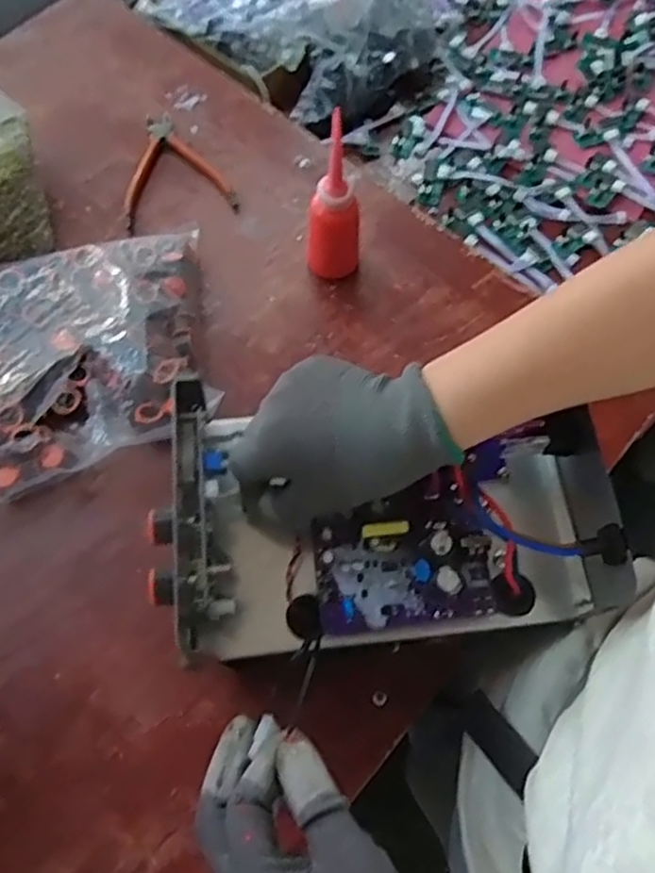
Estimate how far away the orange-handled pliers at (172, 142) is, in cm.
67.1
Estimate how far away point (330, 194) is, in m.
0.547
